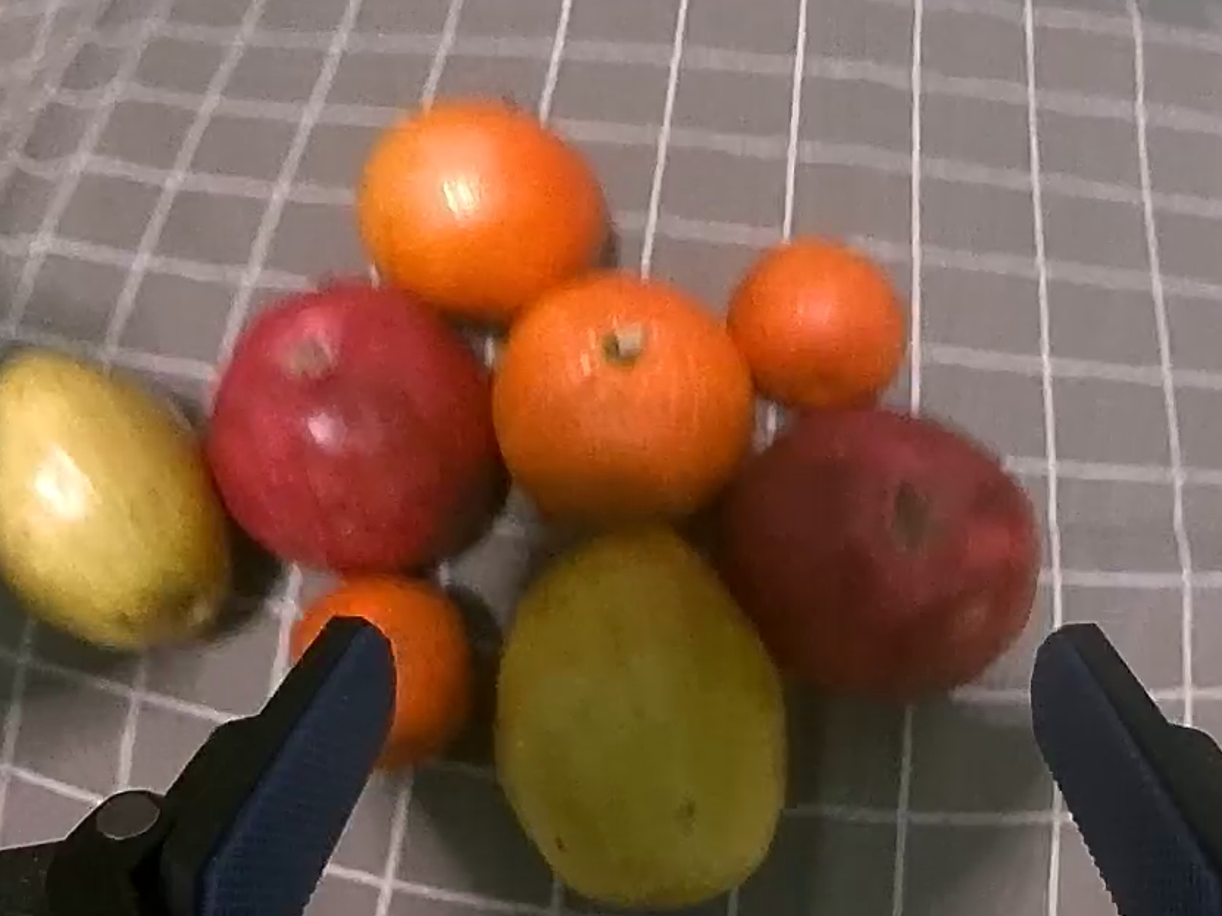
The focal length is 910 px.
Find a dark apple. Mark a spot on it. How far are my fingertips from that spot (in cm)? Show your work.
Where the fingertips would meet: pixel (720, 645), depth ≈ 12.9 cm
Dark apple: pixel (883, 547), depth ≈ 17.5 cm
Ahead = object depth - fingertip depth = 17.5 - 12.9 = 4.6 cm
Right of the fingertips ≈ 3.2 cm
Down from the fingertips ≈ -0.6 cm
Distance = √(ahead² + right² + down²) = √(4.6² + 3.2² + (-0.6)²) = 5.6 cm
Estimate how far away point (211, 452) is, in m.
0.18
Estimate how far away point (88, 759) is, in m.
0.19
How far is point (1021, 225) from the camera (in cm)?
27.2
